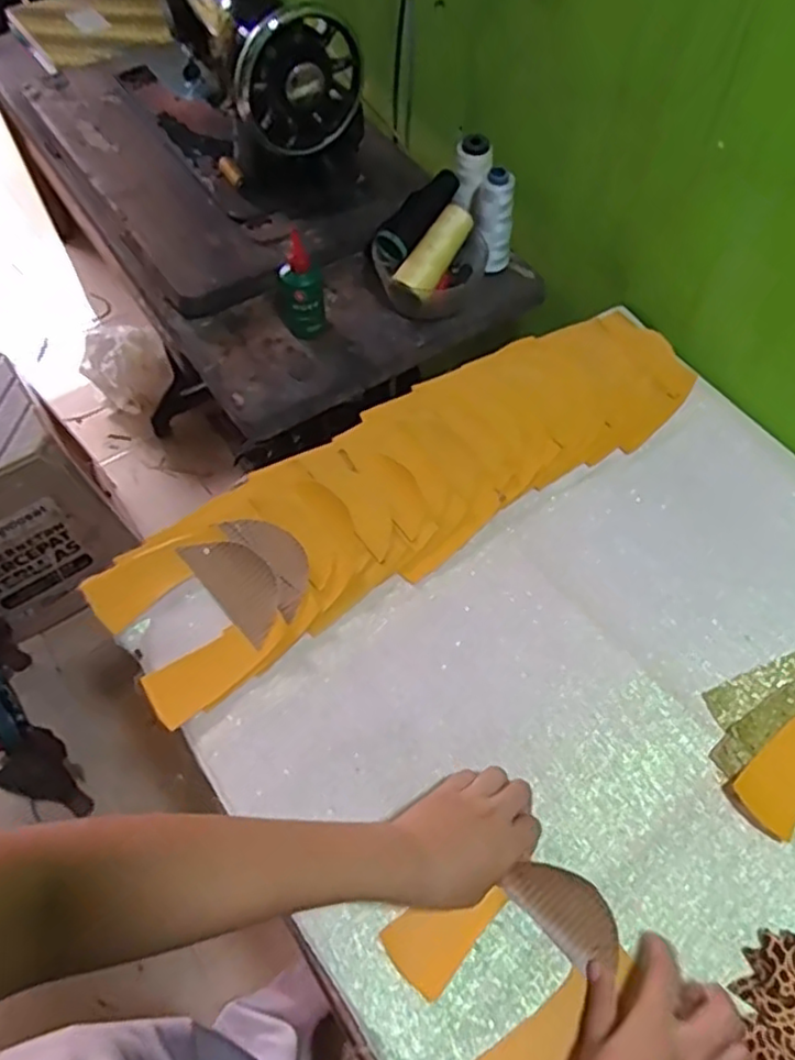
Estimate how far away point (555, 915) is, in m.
0.499
